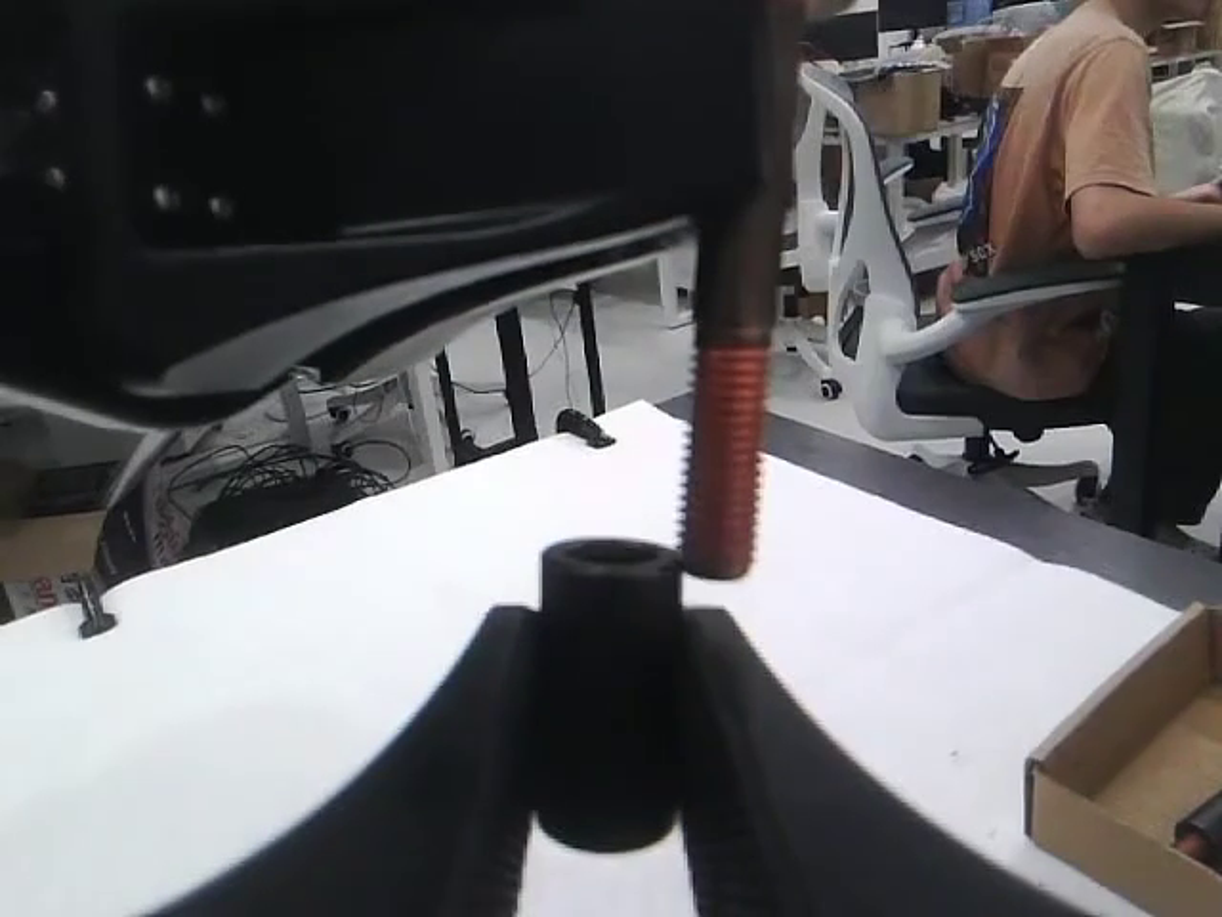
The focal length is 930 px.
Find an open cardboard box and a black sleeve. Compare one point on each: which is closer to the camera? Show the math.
Open cardboard box: pixel (1144, 763), depth ≈ 41.3 cm
Black sleeve: pixel (611, 713), depth ≈ 10.7 cm
Depths: 10.7 < 41.3
Closer to the camera: black sleeve
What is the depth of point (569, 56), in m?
0.097
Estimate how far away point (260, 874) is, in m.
0.064
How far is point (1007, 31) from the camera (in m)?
3.783
